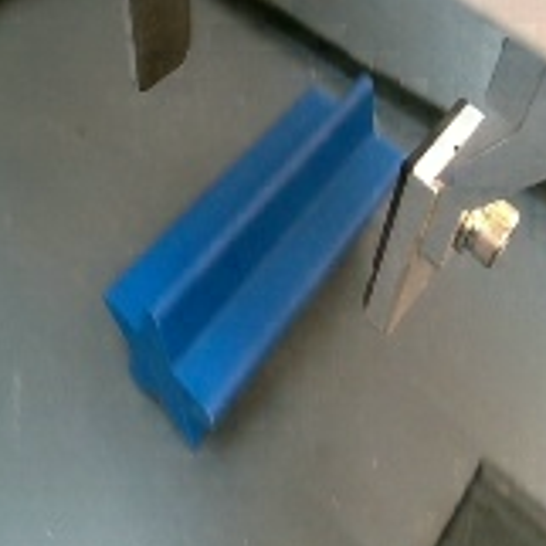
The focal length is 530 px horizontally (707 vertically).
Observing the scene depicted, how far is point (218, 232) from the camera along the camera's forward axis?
160mm

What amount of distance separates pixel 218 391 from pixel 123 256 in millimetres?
71

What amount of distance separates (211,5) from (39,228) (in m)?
0.131

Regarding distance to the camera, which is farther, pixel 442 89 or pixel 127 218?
pixel 442 89

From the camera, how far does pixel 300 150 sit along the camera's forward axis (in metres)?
0.163

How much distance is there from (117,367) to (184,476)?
0.035m

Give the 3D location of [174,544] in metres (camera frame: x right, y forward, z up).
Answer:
(-0.027, 0.144, -0.056)

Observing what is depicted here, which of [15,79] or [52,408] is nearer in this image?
[52,408]

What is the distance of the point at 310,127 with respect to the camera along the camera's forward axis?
0.185 meters

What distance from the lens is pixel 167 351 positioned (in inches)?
5.30

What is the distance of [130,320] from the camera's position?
0.143 metres

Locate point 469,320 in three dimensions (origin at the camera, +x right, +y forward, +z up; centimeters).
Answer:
(6.9, 19.2, -1.2)

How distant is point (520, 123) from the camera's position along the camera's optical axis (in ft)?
0.314

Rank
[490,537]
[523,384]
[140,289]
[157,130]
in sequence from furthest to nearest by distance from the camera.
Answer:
[157,130]
[523,384]
[140,289]
[490,537]

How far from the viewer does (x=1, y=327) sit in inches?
6.60

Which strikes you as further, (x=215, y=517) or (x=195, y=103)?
(x=195, y=103)

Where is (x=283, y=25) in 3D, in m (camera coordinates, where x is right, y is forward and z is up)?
(0.005, 0.265, 0.092)

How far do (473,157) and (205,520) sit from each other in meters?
0.099

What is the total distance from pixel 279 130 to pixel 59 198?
0.281 ft

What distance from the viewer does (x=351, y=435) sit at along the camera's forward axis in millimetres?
166

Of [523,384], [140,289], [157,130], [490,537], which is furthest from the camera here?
[157,130]

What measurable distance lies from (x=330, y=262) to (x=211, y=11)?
0.485ft

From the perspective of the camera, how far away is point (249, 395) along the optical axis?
168 mm
